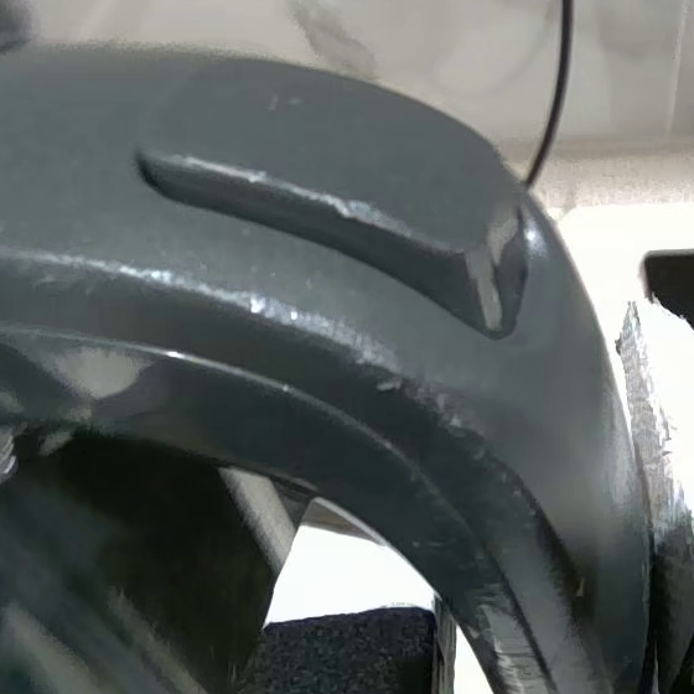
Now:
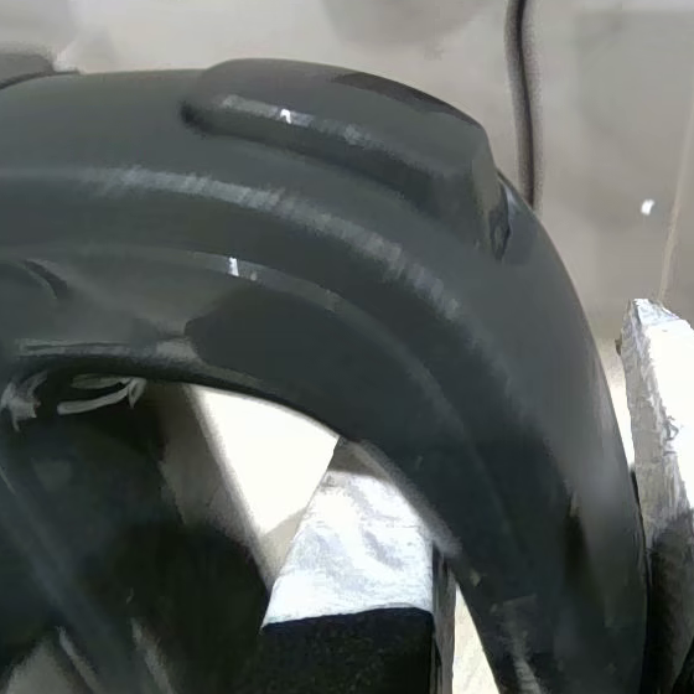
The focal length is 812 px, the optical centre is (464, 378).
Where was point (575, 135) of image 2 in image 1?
out of view
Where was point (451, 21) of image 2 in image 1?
out of view
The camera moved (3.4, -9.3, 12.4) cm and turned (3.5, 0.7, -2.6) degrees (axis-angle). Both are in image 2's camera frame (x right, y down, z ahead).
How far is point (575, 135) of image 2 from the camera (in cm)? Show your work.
In image 1: out of view, so can't triangulate
Estimated depth ≈ 37.1 cm
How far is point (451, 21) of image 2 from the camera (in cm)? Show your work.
In image 1: out of view, so can't triangulate
Estimated depth ≈ 33.7 cm
